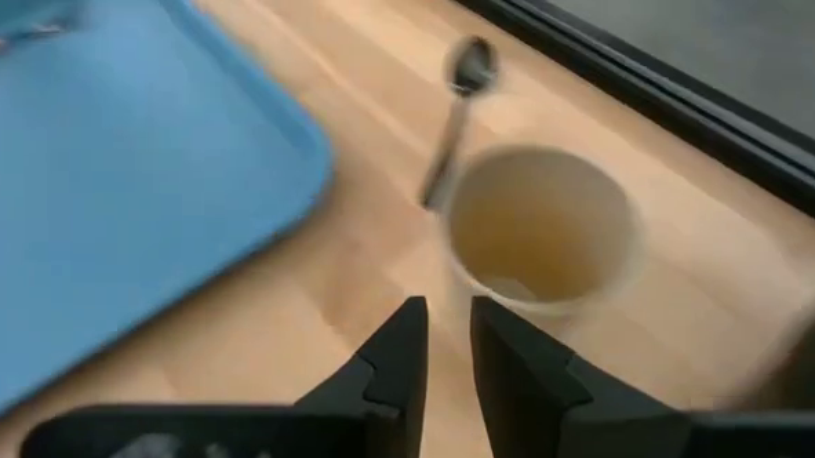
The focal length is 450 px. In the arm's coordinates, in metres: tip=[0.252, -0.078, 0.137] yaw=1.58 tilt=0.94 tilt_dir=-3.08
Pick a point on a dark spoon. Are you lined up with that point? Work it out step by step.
Dark spoon: pixel (475, 65)
Where the gripper would land, going straight down: (442, 436)
Offset right in the picture ≈ 0.043 m
Offset up in the picture ≈ 0.297 m
Picture right, in the arm's axes = (cos(yaw), sin(yaw)) = (cos(1.58), sin(1.58)) = (-0.009, 1.000)
Picture up, in the arm's axes = (-sin(yaw), cos(yaw)) = (-1.000, -0.009)
Move = offset right × picture right + offset up × picture up = 0.043 × (-0.009, 1.000) + 0.297 × (-1.000, -0.009) = (-0.297, 0.040) m
Goal = tip + move = (0.252, -0.078) + (-0.297, 0.040) = (-0.045, -0.038) m
Distance to move = √((-0.297)² + 0.040²) = 0.300 m
Lined up (within 0.02 m)? 0.300 ≥ 0.02, so no
